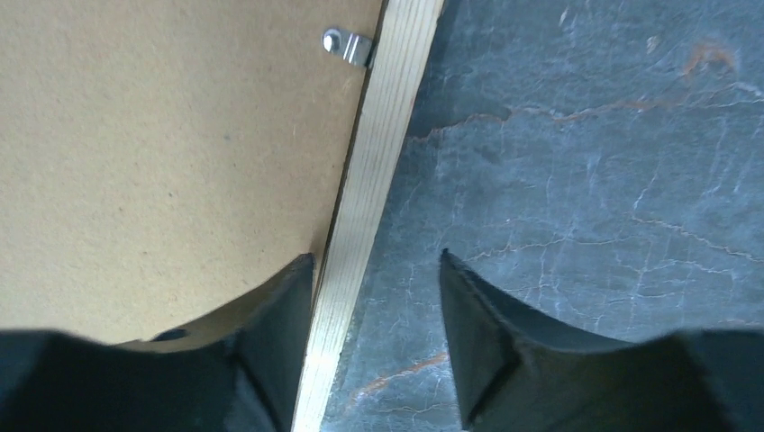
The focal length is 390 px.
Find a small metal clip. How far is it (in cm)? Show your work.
Location: (347, 45)
Endpoints: (321, 36), (369, 55)
Size in pixels = √((369 - 321)² + (55 - 36)²) = 52 px
Physical size ≈ 1.6 cm
Depth = focal length · physical size / size in pixels = 390 · 1.6 / 52 = 12.0 cm
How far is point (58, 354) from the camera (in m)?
0.04
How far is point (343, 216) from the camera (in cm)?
14.7
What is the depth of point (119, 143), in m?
0.14
